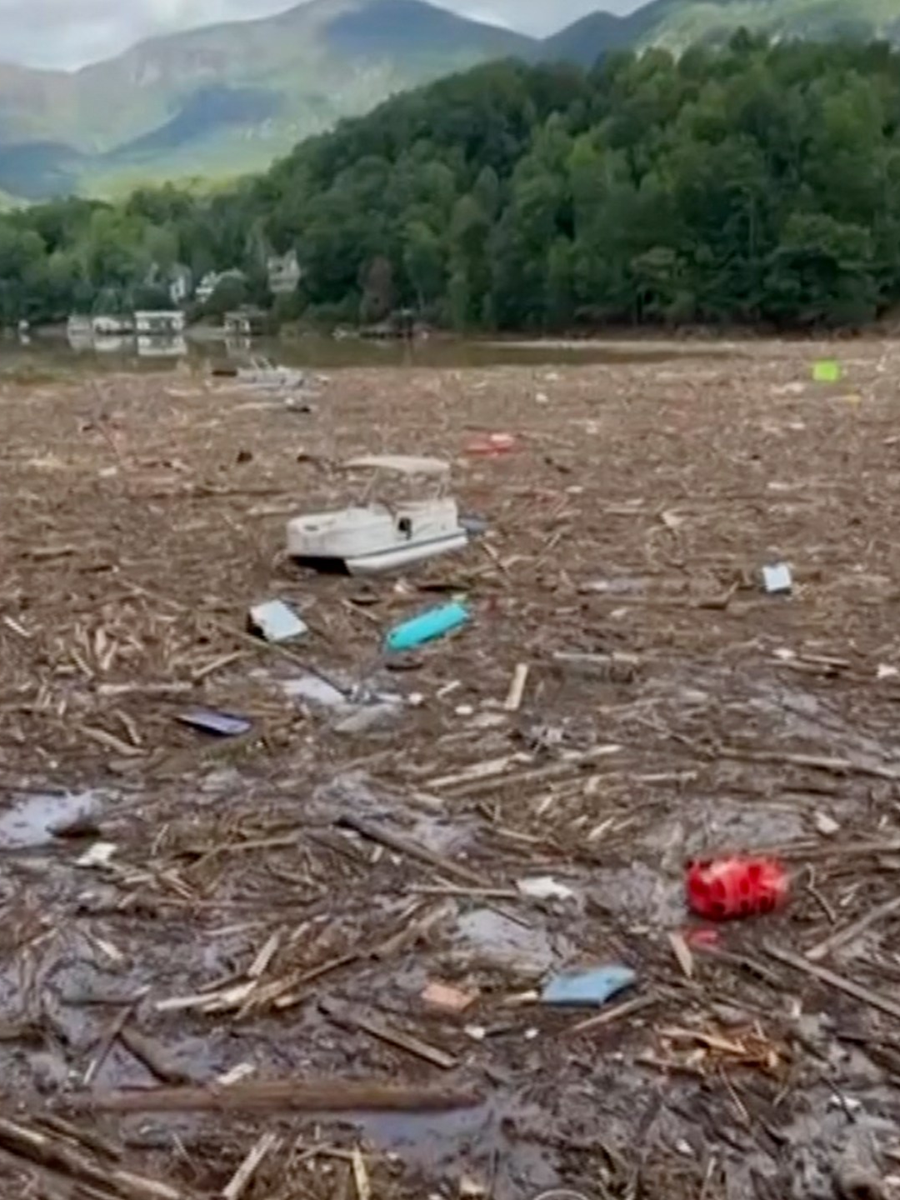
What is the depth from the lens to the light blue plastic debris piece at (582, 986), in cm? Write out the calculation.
Edges: (539, 996), (637, 979)
Physical size across the line of sight ≈ 28.5 cm
Size in the image = sqrt((637 - 539)^2 + (996 - 979)^2) = 99 px
Focal length ≈ 1440 px
Distance = focal length * physical size / size in the image = 1440 * 28.5 / 99 = 414.5 cm
